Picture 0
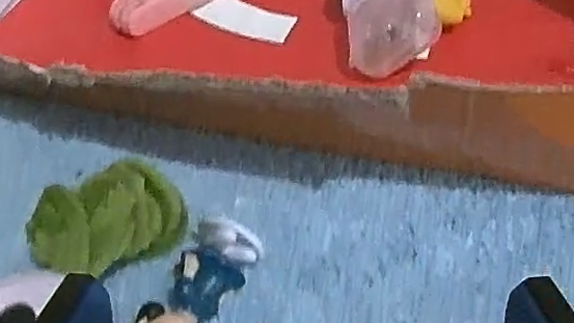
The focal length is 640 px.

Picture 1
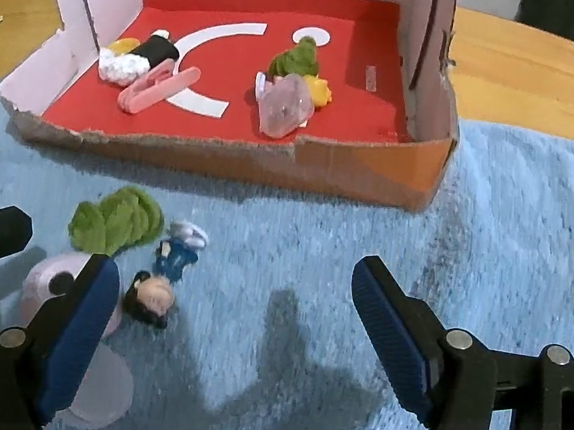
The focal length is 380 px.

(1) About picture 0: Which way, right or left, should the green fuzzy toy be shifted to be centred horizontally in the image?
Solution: right
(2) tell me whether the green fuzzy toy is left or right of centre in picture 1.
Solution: left
